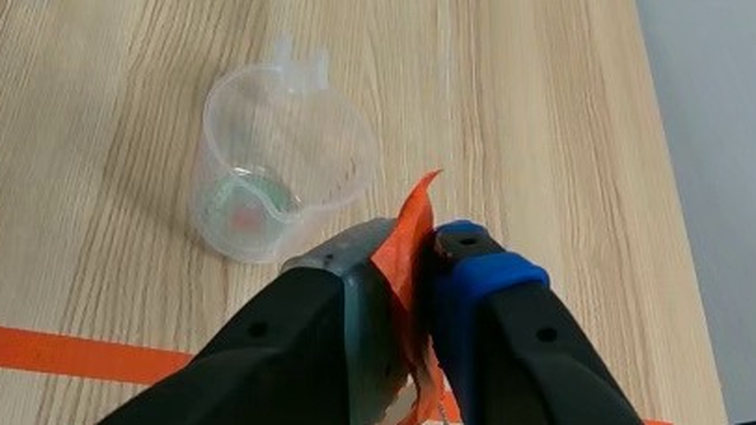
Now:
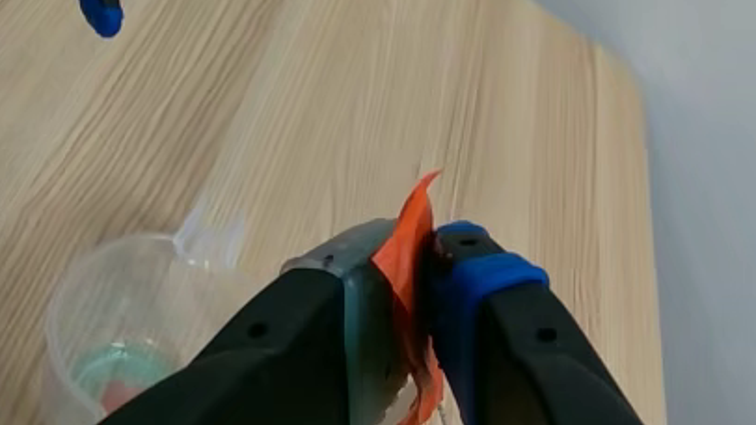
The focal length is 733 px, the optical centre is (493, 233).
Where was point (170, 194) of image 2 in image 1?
[239, 52]
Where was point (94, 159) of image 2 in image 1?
[170, 28]
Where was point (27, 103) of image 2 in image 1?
out of view
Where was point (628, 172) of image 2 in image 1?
[616, 1]
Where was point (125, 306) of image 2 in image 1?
[230, 145]
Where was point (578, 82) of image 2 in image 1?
out of view
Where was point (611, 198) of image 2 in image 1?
[605, 25]
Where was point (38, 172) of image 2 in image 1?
[130, 43]
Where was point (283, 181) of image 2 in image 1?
[328, 33]
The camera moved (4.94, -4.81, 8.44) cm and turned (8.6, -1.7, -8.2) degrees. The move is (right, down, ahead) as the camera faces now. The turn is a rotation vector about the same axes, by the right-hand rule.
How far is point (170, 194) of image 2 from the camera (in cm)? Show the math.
Same point in image 1: (239, 52)
Lens distortion: small
With the camera's turn undone = (239, 52) rotated by (-8.6, 1.7, 8.2) degrees = (289, 135)
Disparity in x = 289 - 170 = 119 px
Pixels from centre = 289 - 493 = -204 px
Depth = (focal length * move right - pixels from centre * move ahead) / disparity = (733 * 4.94 - (-204) * 8.44) / 119 = (3621.02 - (-1721.76)) / 119 = 5342.78 / 119 = 44.9 cm
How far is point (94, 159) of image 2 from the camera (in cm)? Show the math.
Same point in image 1: (170, 28)
Lens distortion: small
With the camera's turn undone = (170, 28) rotated by (-8.6, 1.7, 8.2) degrees = (229, 104)
Disparity in x = 229 - 94 = 135 px
Pixels from centre = 229 - 493 = -264 px
Depth = (focal length * move right - pixels from centre * move ahead) / disparity = (733 * 4.94 - (-264) * 8.44) / 135 = (3621.02 - (-2228.16)) / 135 = 5849.18 / 135 = 43.3 cm
